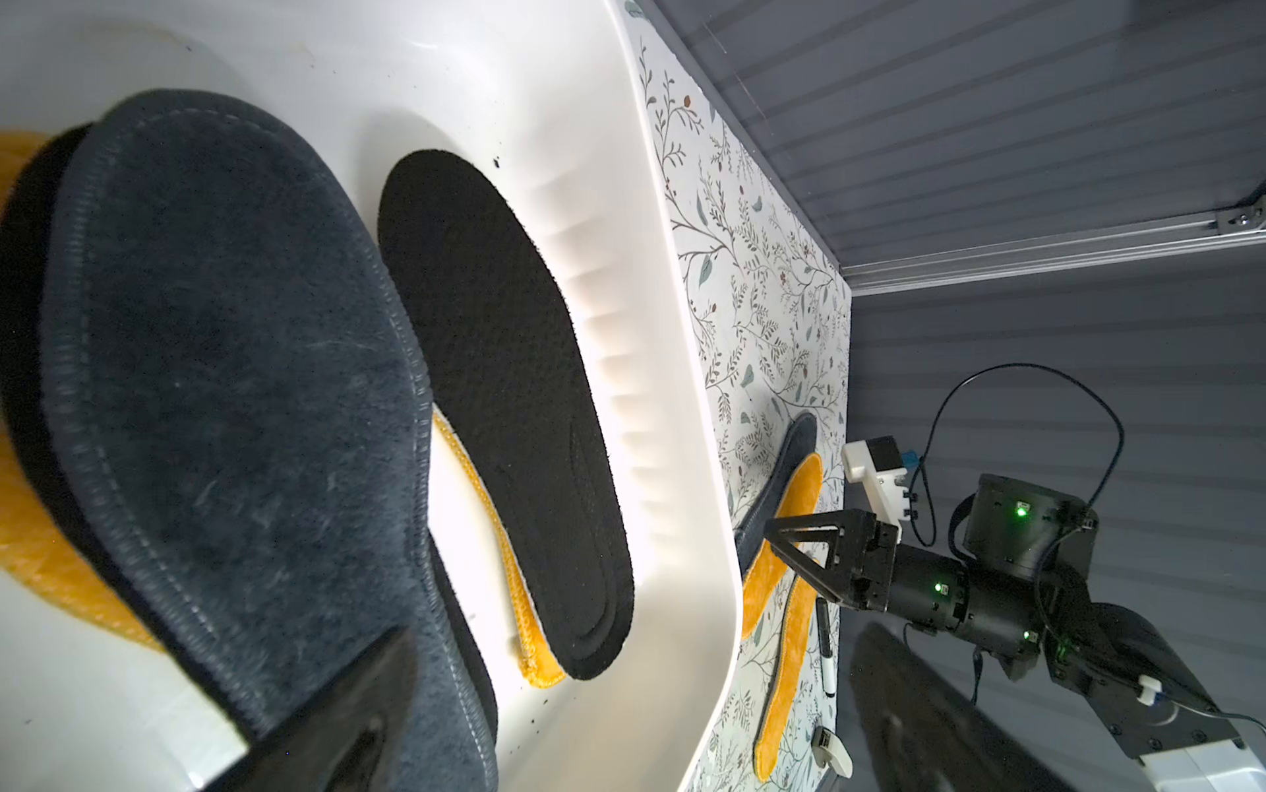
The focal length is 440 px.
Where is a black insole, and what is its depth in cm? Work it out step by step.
Pixel: (477, 287)
Edge pixels: (426, 151), (614, 657)
Span in the image = √((614 − 426)² + (657 − 151)²) = 540 px
Physical span ≈ 23.4 cm
Distance = focal length × physical span ÷ span in the image = 440 × 23.4 ÷ 540 = 19.1 cm
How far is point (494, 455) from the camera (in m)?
0.185
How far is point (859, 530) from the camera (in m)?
0.346
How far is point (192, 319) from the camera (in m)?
0.114
